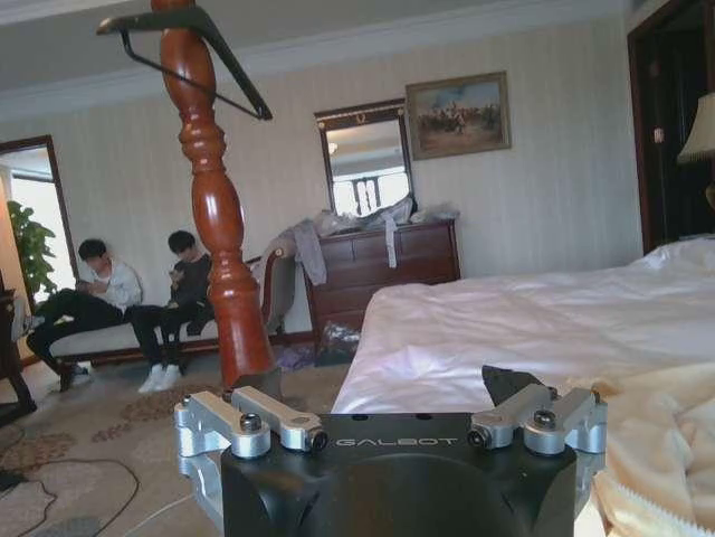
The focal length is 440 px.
| the red-brown coat stand at <218, 224> observed depth | 0.72 m. |
| the surface at <253, 189> to the surface at <192, 257> straight line | 0.77 m. |
| 3D distance between the red-brown coat stand at <218, 224> and the surface at <356, 77> | 3.32 m. |
| Euclidean the surface at <116, 294>–the surface at <165, 383> | 1.17 m. |
| measured depth of the surface at <356, 77> | 3.64 m. |
